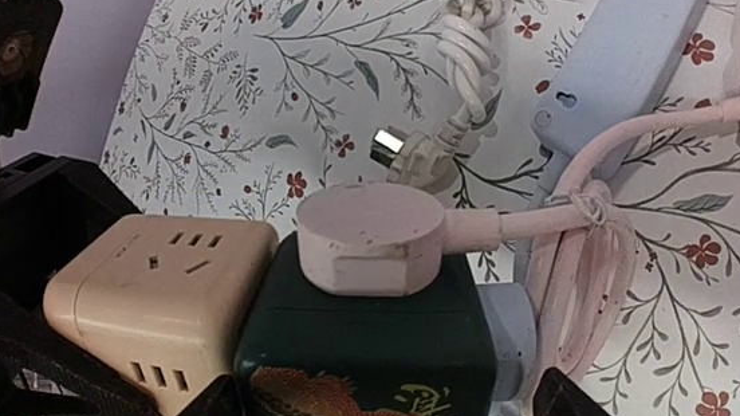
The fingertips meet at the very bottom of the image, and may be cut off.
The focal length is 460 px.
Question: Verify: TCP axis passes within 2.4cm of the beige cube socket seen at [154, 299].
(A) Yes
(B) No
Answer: (B) No

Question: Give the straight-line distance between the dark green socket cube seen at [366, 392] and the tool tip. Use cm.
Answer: 1.1cm

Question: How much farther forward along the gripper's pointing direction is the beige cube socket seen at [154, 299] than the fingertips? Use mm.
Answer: 12mm

